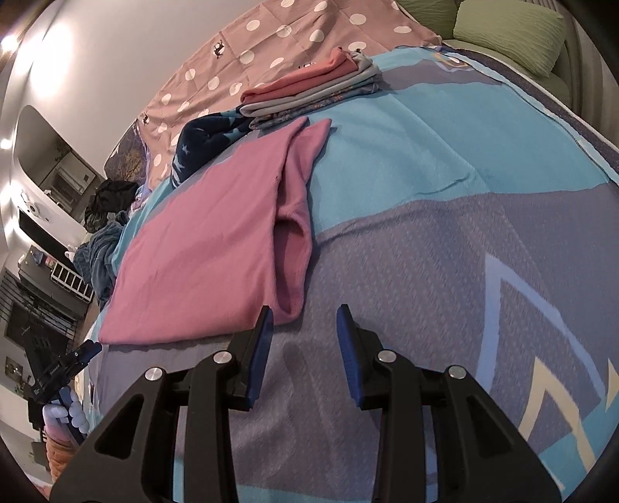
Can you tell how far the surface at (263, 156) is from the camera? 0.283 m
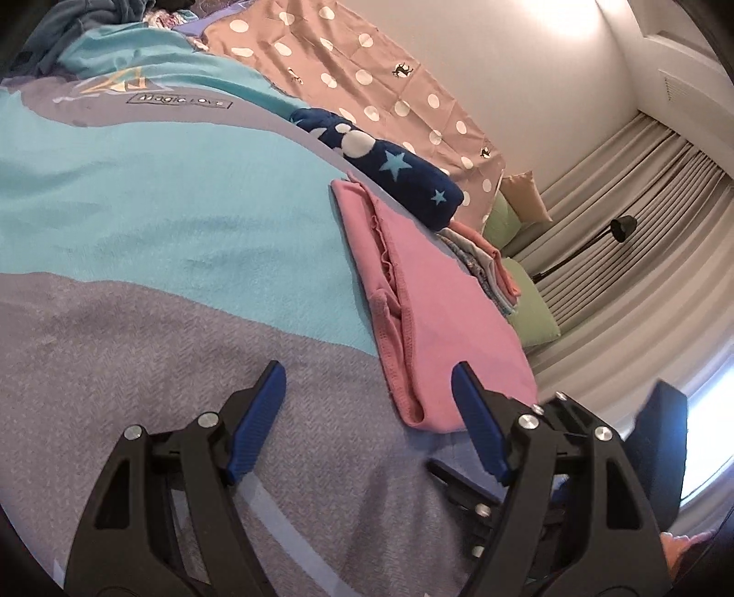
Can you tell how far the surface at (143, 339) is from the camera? 0.085 m
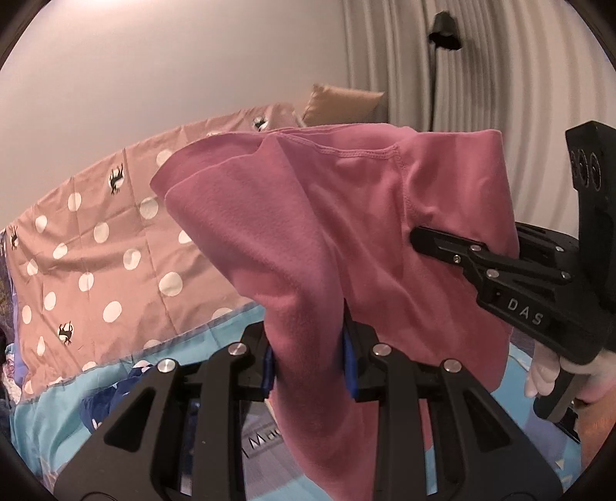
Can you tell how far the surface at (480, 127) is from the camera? 0.687 m
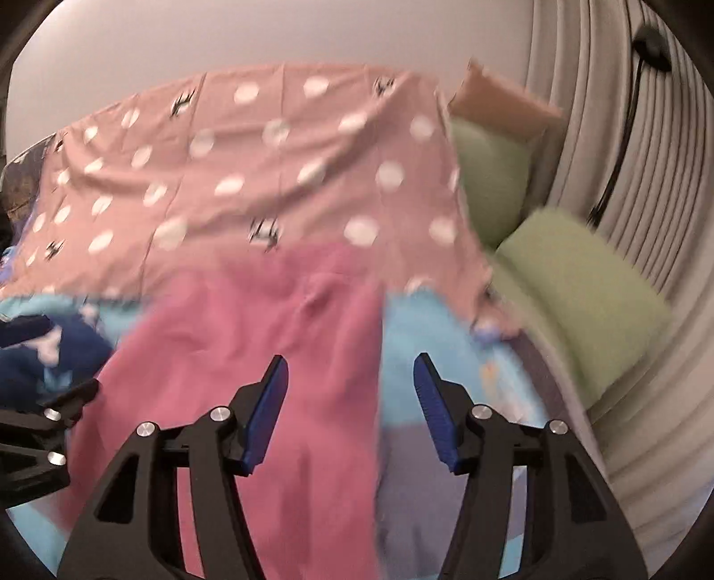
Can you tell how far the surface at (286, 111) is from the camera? 0.611 m
